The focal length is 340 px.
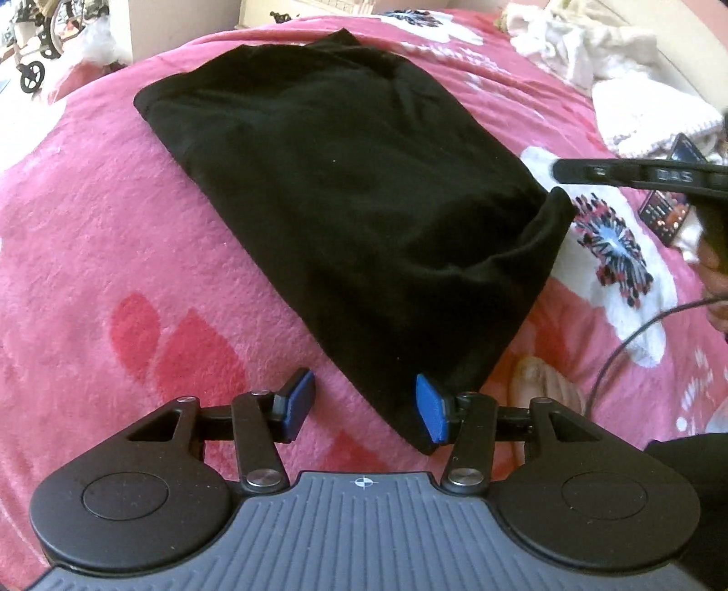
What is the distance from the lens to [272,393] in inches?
4.26

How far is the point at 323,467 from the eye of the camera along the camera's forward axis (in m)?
0.136

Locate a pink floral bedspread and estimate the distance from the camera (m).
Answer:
[113,237], 0.143 m

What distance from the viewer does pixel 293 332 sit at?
156mm

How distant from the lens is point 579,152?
33.9cm

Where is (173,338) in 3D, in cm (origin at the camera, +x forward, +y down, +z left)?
(13.7, 1.8, 8.7)

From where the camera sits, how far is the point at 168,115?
0.162 m

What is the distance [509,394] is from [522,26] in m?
0.684

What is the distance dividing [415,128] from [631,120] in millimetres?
462

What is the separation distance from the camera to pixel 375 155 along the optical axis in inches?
7.71

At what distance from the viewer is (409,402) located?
15.0 cm

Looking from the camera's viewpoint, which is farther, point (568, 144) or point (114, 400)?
point (568, 144)

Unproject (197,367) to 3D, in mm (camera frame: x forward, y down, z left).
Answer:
(136, 30, 74)

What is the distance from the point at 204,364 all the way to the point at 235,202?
7.9 centimetres

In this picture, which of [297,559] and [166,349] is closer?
[297,559]

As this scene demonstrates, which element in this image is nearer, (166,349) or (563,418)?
(563,418)

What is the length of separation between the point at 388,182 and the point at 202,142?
10.9 centimetres

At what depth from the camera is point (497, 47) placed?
0.439 m
